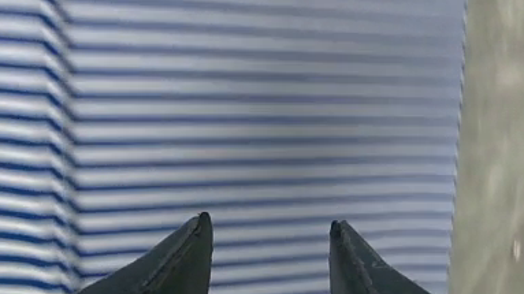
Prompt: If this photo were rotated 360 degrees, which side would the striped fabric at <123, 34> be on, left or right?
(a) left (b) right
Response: (a)

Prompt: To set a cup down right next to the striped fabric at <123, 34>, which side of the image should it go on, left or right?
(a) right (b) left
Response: (b)

